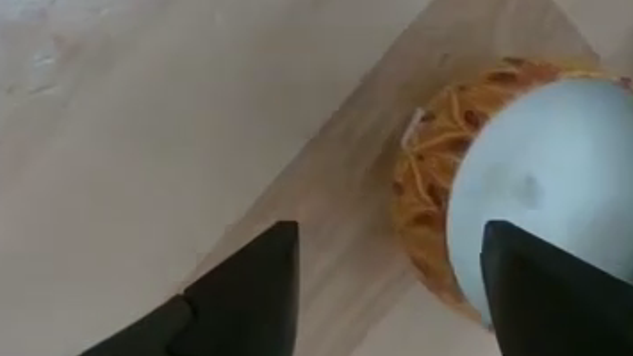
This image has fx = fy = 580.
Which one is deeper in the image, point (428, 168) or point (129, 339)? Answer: point (428, 168)
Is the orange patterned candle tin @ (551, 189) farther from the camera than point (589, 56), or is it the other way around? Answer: point (589, 56)
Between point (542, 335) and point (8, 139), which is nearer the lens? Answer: point (542, 335)
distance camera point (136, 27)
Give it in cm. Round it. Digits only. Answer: 13
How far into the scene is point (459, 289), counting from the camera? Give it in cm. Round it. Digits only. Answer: 12
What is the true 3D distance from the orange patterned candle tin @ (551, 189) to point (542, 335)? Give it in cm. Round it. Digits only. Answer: 5
